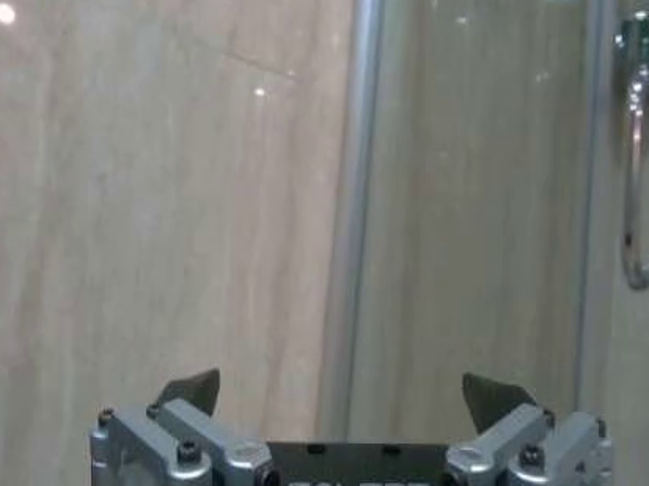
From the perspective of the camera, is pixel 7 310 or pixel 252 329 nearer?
pixel 7 310

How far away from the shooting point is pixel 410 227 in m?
0.70

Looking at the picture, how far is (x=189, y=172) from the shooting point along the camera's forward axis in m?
0.61

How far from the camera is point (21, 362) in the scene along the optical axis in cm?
52.6

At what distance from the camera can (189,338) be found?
61.9 centimetres

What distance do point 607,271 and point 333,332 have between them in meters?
0.36

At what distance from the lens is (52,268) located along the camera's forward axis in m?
0.54

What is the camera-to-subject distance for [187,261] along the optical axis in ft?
2.02

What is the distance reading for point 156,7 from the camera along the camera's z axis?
0.58 meters

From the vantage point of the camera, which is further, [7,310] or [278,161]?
[278,161]

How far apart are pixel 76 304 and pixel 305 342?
0.29 metres

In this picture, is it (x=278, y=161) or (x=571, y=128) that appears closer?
(x=571, y=128)

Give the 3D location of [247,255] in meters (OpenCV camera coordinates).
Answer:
(-0.100, 0.011, 0.654)

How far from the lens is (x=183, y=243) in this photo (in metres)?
0.61

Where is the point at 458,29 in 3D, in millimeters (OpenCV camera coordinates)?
(175, -212, 674)

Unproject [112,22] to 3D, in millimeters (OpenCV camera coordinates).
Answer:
(-238, -184, 560)

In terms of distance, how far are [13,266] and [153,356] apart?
0.16 m

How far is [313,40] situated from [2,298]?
0.44 m

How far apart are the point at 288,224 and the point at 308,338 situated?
122mm

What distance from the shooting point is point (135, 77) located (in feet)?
1.89

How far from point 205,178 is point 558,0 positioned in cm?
43.1
